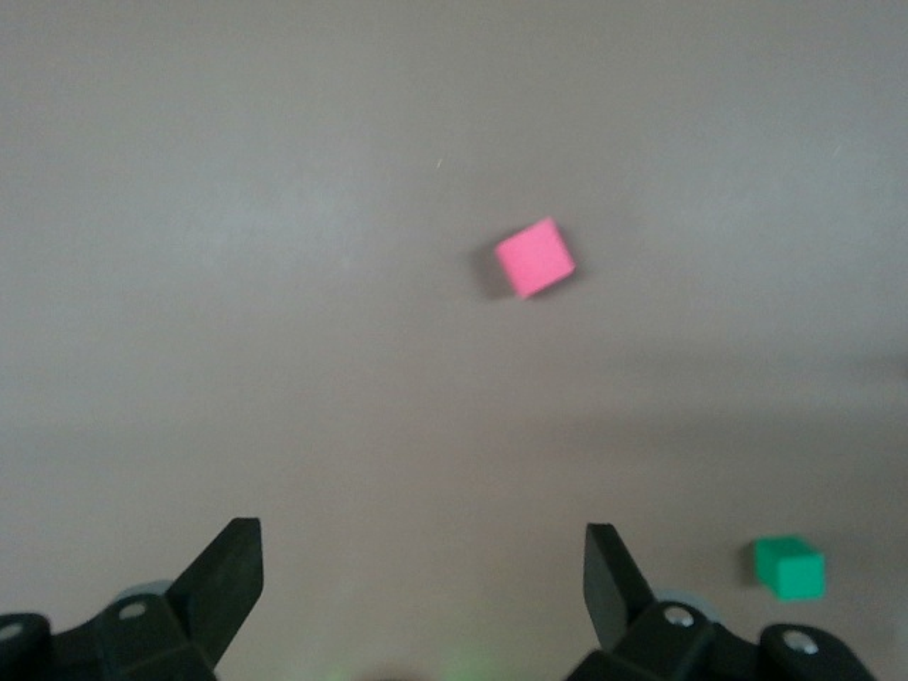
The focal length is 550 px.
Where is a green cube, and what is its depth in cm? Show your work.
Location: (789, 563)
Endpoints: (787, 537), (792, 599)
Size in the image = sqrt((792 - 787)^2 + (599 - 537)^2) = 62 px
Real size: about 6.8 cm
Distance from the camera = focal length * real size / size in the image = 550 * 6.8 / 62 = 60.3 cm
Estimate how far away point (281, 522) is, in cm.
66.2
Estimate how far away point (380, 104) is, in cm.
59.8
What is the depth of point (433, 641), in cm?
67.9
